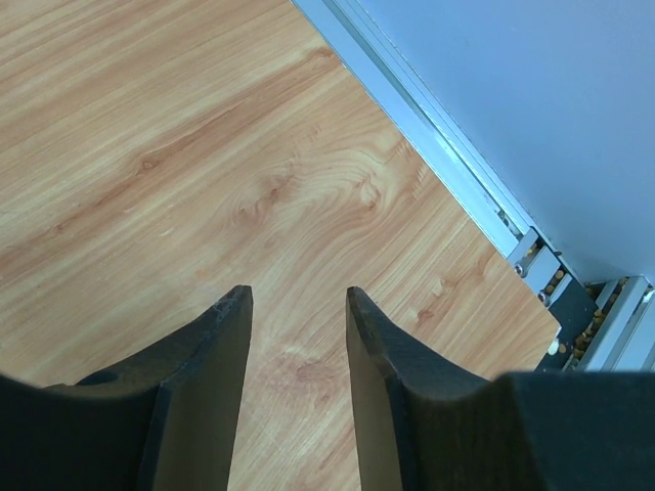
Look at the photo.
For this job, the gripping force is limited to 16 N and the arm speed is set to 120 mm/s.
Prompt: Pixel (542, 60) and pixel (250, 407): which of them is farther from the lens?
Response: pixel (542, 60)

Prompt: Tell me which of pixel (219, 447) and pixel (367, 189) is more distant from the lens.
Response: pixel (367, 189)

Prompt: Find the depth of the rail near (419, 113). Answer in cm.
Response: 33.8 centimetres

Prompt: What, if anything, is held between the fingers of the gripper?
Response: Nothing

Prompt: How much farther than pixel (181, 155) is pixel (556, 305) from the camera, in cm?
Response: 10.1 centimetres

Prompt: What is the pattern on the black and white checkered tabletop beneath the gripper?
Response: The surface is not black and white checkered; it has a light brown wood-grain pattern.

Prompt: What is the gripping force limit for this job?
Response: The gripping force limit is 16 N.

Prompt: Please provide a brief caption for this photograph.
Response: Open gripper above a wood-grain surface

